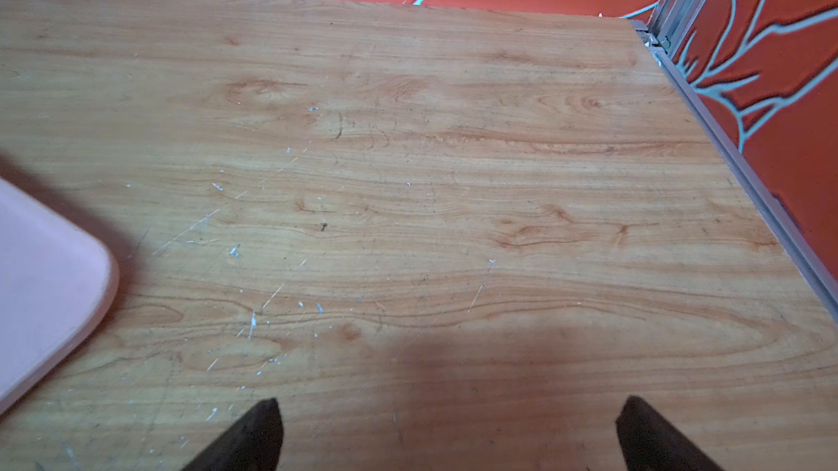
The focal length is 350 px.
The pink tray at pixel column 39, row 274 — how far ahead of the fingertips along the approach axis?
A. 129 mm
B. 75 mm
B
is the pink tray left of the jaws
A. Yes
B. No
A
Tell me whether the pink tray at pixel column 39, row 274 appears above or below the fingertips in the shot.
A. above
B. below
A
